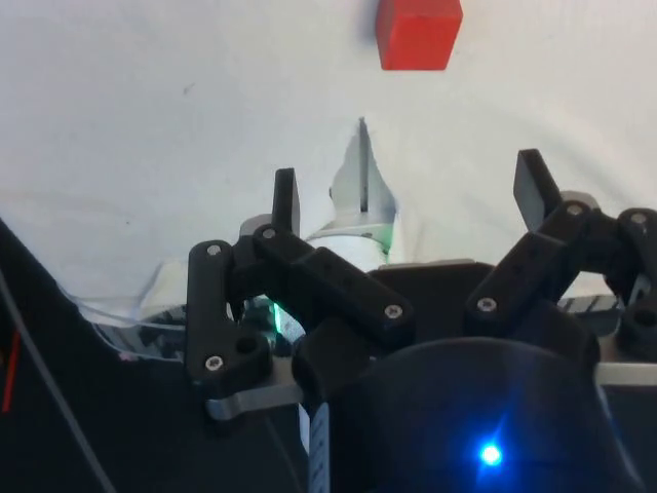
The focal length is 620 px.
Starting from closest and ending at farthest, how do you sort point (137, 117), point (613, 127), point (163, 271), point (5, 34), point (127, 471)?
point (5, 34) → point (137, 117) → point (613, 127) → point (163, 271) → point (127, 471)

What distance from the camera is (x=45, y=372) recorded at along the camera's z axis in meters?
1.019

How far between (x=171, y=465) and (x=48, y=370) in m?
0.265

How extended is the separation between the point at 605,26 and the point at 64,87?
44.6 centimetres

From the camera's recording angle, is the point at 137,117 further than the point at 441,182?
No

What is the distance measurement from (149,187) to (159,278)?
0.178 m

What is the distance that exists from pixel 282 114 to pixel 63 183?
0.233 metres

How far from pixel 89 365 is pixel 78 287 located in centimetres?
28.5

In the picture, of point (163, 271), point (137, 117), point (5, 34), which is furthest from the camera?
point (163, 271)

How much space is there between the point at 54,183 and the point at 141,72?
0.574 ft

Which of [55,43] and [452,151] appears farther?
[452,151]

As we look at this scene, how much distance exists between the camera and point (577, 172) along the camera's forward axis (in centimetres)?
67.6

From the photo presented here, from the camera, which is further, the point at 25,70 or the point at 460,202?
the point at 460,202

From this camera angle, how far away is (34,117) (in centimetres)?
54.2

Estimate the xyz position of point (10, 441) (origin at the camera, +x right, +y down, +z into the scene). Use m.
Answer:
(-0.499, 0.287, 0.983)

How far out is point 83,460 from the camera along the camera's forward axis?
965 millimetres

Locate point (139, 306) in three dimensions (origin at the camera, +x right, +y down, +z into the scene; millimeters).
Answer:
(-257, 66, 840)

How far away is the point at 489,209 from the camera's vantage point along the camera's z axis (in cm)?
72.1

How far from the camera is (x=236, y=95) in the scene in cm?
54.0

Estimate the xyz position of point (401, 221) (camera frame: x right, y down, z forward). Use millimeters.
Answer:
(81, -41, 704)

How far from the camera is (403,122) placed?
0.587 metres

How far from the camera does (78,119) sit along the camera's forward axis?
548mm

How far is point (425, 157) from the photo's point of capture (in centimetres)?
63.3
